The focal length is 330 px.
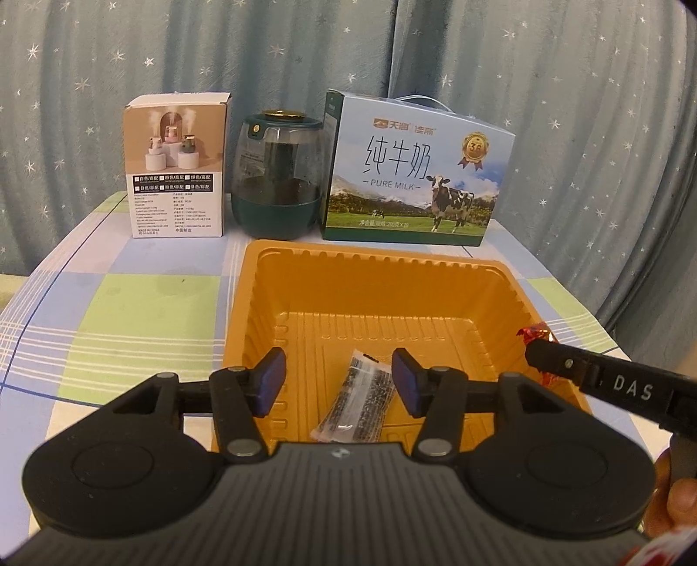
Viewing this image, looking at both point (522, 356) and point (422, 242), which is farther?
point (422, 242)

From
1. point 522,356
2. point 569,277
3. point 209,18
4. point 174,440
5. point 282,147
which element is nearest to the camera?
point 174,440

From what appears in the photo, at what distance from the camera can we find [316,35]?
45.7 cm

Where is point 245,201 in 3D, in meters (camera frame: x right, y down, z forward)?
(-0.121, -0.095, 0.397)

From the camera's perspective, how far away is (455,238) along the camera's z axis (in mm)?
504

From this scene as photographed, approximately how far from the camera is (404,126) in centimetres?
38.6

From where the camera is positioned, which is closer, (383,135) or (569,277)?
(383,135)

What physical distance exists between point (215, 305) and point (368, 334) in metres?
0.158

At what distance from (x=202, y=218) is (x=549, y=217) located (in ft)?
2.921

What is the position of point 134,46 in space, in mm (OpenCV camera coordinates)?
(-376, -419, 389)

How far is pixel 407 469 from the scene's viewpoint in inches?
2.10

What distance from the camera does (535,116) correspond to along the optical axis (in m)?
0.594

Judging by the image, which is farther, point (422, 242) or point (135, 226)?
point (422, 242)

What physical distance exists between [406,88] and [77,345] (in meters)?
0.669

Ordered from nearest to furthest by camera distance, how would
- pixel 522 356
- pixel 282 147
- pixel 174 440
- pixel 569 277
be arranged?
1. pixel 174 440
2. pixel 522 356
3. pixel 282 147
4. pixel 569 277

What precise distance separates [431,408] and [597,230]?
3.801ft

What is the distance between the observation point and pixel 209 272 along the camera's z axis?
0.357m

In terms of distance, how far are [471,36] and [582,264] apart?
85.7 cm

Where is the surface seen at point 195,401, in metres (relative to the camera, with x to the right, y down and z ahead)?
(-0.044, 0.038, 0.087)

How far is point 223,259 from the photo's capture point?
38.2 cm

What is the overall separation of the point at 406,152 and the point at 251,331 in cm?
31.4

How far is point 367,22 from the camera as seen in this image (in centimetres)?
41.0

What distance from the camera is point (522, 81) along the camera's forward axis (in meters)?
0.536
